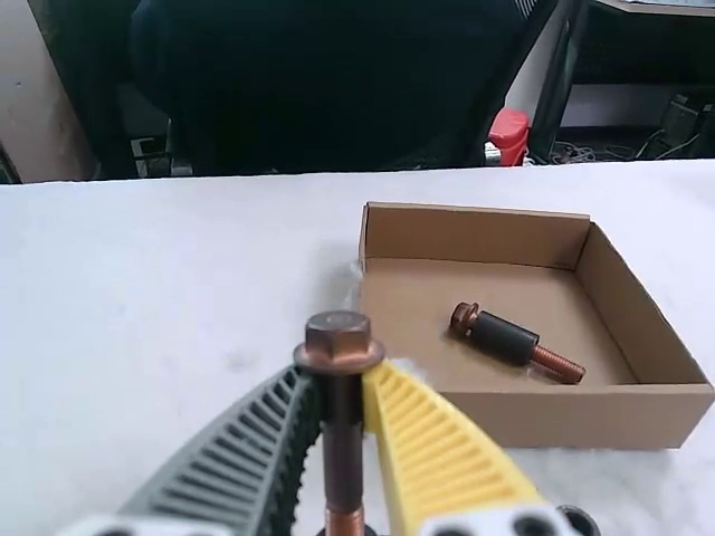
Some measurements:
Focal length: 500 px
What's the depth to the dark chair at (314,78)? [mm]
About 545 millimeters.
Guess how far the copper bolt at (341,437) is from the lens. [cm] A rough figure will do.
About 12 centimeters.
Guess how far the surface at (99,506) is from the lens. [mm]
About 208 millimeters.
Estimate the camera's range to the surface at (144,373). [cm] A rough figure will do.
About 26 centimeters.
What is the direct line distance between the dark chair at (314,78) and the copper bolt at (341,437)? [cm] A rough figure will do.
About 49 centimeters.
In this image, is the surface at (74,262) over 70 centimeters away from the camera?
No.
